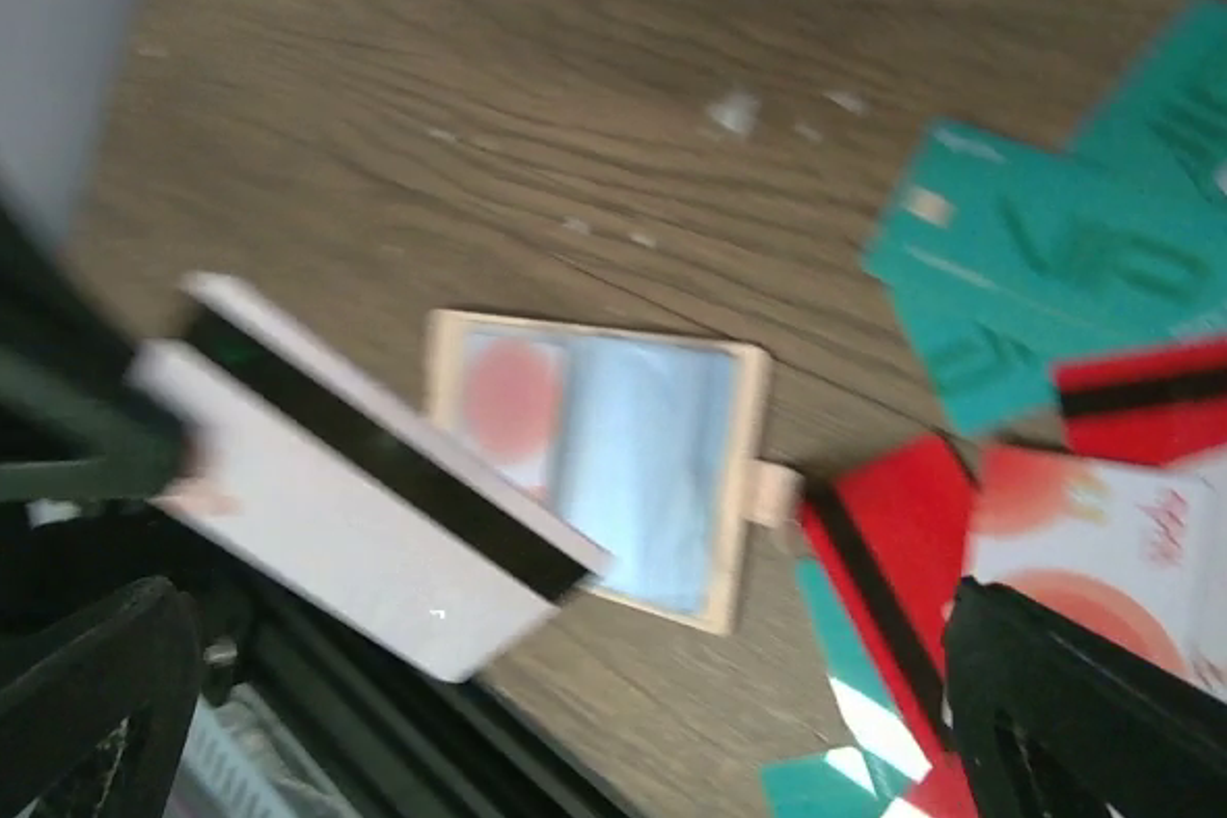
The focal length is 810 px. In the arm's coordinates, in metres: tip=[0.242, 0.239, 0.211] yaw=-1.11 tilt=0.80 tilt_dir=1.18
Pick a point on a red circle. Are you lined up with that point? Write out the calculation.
Red circle: pixel (509, 403)
Going straight down, the gripper lands at: (919, 517)
Offset right in the picture ≈ -0.162 m
Offset up in the picture ≈ 0.040 m
Picture right, in the arm's axes = (cos(yaw), sin(yaw)) = (cos(-1.11), sin(-1.11)) = (0.445, -0.896)
Picture up, in the arm's axes = (-sin(yaw), cos(yaw)) = (0.896, 0.445)
Move = offset right × picture right + offset up × picture up = -0.162 × (0.445, -0.896) + 0.040 × (0.896, 0.445) = (-0.036, 0.163) m
Target = tip + move = (0.242, 0.239) + (-0.036, 0.163) = (0.206, 0.402) m
Distance to move = √((-0.036)² + 0.163²) = 0.167 m
Lined up (within 0.02 m)? 0.167 ≥ 0.02, so no
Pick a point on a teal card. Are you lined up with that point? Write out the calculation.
Teal card: pixel (1064, 254)
Going straight down, the gripper lands at: (919, 517)
Offset right in the picture ≈ 0.045 m
Offset up in the picture ≈ 0.079 m
Picture right, in the arm's axes = (cos(yaw), sin(yaw)) = (cos(-1.11), sin(-1.11)) = (0.445, -0.896)
Picture up, in the arm's axes = (-sin(yaw), cos(yaw)) = (0.896, 0.445)
Move = offset right × picture right + offset up × picture up = 0.045 × (0.445, -0.896) + 0.079 × (0.896, 0.445) = (0.091, -0.005) m
Target = tip + move = (0.242, 0.239) + (0.091, -0.005) = (0.333, 0.234) m
Distance to move = √(0.091² + (-0.005)²) = 0.091 m
Lined up (within 0.02 m)? 0.091 ≥ 0.02, so no
